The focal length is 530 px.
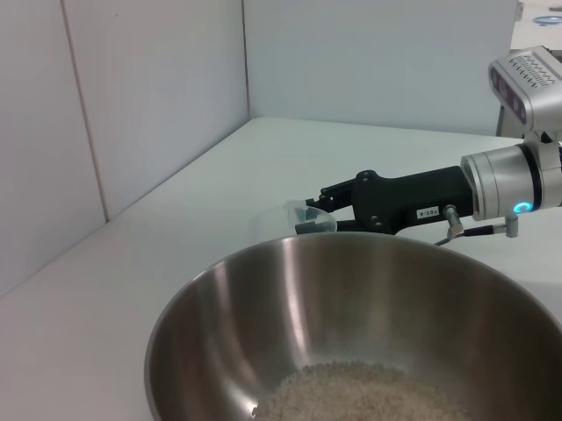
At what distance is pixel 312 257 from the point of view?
39.4cm

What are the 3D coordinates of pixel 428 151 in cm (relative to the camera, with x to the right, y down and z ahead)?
(21.0, -8.4, 73.2)

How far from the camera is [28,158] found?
1.558 feet

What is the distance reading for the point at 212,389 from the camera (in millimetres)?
336

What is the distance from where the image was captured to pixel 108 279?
494 mm

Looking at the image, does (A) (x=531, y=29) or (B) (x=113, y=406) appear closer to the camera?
(B) (x=113, y=406)

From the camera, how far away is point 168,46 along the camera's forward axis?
2.115ft

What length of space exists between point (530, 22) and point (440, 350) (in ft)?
5.07

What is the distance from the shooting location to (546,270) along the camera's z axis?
477 millimetres

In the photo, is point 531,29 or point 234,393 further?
point 531,29

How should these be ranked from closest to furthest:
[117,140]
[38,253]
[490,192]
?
[490,192], [38,253], [117,140]

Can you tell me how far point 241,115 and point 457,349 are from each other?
1.932 ft

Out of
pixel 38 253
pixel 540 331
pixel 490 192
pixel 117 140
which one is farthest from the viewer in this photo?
pixel 117 140

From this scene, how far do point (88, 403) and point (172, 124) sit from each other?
39.3 cm

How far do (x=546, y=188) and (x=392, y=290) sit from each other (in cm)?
14.4

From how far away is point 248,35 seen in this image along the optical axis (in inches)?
32.63

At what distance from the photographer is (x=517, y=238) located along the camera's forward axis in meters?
0.53

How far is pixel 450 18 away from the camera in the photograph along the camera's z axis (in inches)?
28.59

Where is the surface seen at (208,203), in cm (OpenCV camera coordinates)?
(-7.8, -1.1, 62.3)

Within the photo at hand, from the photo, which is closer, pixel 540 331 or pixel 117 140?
pixel 540 331

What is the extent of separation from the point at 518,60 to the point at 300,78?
0.47m

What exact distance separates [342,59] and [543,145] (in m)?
0.45

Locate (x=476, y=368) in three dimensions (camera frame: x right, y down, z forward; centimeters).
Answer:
(12.8, 9.9, 34.3)
